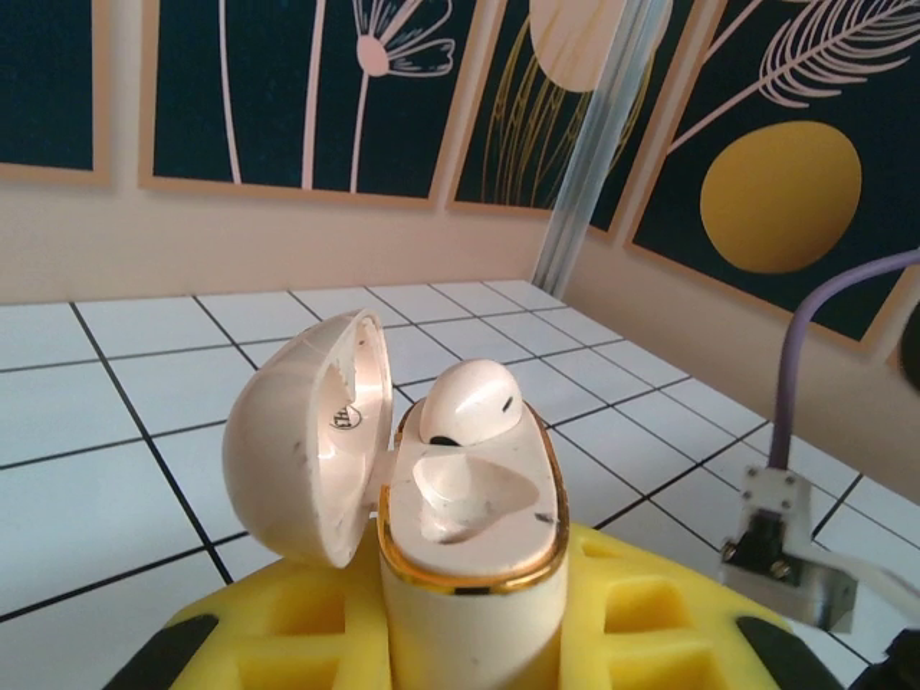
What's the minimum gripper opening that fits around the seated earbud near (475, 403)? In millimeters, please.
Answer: 15 millimeters
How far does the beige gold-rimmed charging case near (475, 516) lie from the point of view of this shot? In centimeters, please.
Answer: 6.8 centimeters
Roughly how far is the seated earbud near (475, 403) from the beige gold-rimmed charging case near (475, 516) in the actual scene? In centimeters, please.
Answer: 1.9 centimeters
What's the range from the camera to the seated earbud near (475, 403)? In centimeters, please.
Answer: 8.2 centimeters
